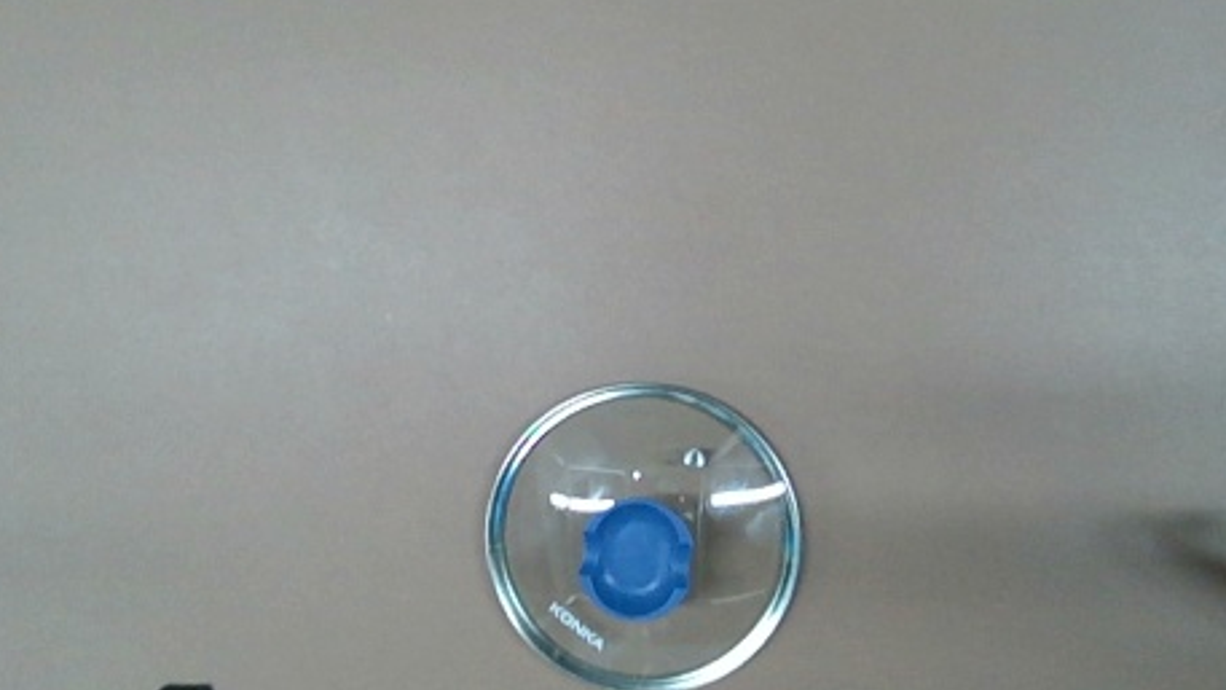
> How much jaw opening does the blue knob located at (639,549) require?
2.1 inches
